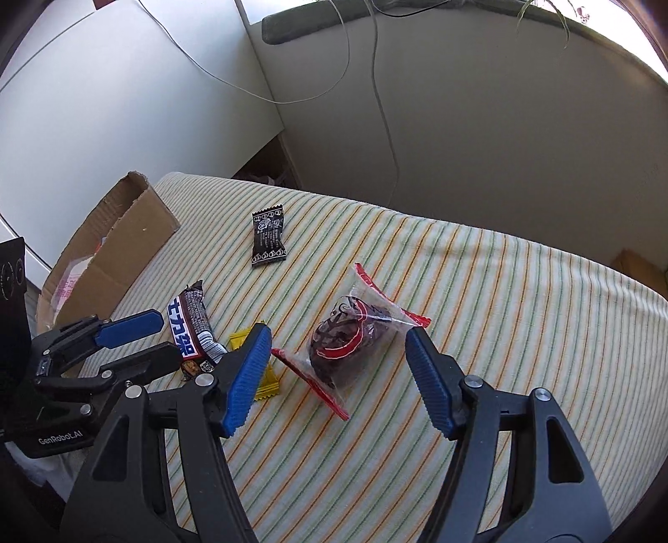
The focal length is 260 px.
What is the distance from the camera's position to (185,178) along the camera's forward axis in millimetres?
319

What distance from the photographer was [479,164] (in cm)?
42.6

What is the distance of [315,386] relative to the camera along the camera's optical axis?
0.393 ft

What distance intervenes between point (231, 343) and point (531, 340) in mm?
187

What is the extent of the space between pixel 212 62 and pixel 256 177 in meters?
0.376

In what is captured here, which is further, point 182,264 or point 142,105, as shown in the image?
point 142,105

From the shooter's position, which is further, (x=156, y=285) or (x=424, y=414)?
(x=156, y=285)

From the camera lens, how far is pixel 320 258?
0.599 ft

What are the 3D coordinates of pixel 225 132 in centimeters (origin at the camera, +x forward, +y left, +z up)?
(48.3, 24.9, 29.3)

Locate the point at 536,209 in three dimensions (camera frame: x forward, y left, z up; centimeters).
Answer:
(42.0, -43.0, 11.7)

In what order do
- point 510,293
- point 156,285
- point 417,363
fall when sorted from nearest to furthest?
point 417,363
point 510,293
point 156,285

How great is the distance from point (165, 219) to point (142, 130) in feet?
0.858

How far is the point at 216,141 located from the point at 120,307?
413 millimetres

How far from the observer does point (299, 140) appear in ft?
2.074

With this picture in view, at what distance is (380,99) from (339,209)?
364 millimetres

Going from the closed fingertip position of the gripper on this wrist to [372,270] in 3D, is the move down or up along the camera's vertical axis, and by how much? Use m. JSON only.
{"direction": "up", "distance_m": 0.032}

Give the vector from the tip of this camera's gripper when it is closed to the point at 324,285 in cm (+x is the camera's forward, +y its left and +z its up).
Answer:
(4.1, 0.9, 2.2)

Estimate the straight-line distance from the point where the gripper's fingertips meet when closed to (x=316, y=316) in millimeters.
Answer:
33

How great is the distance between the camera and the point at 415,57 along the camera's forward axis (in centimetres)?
32.0

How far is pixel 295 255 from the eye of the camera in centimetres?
19.0

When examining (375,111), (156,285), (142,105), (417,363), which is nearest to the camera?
(417,363)

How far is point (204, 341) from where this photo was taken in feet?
0.478

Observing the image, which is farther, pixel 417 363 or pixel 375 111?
pixel 375 111

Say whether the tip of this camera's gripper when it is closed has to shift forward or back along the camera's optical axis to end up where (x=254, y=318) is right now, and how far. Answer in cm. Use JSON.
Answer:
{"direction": "forward", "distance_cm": 3.8}

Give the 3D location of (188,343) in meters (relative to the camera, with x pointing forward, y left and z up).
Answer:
(0.146, 0.099, -0.054)

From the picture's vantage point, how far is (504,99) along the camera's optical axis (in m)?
0.297

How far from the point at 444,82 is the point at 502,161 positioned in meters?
0.187
